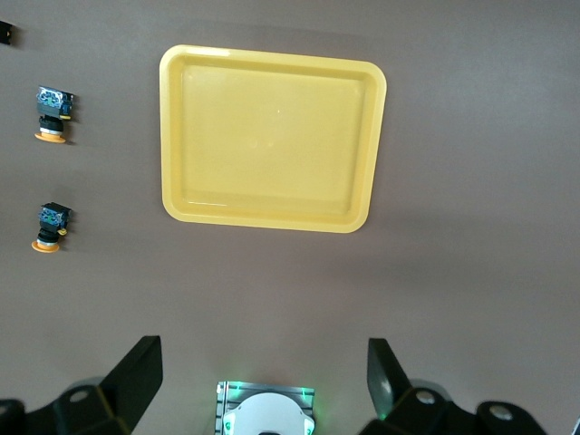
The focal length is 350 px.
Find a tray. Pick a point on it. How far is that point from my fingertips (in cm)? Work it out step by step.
Where the fingertips would meet: pixel (269, 346), depth ≈ 16.4 cm
Tray: pixel (270, 133), depth ≈ 56.2 cm
Ahead = object depth − fingertip depth = 56.2 − 16.4 = 39.8 cm
Right of the fingertips ≈ -2.4 cm
Down from the fingertips ≈ -19.6 cm
Total distance = √(ahead² + right² + down²) = √(39.8² + (-2.4)² + (-19.6)²) = 44.4 cm
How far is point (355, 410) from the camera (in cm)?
72.4
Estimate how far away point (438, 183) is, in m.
0.589
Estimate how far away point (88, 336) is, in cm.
66.5
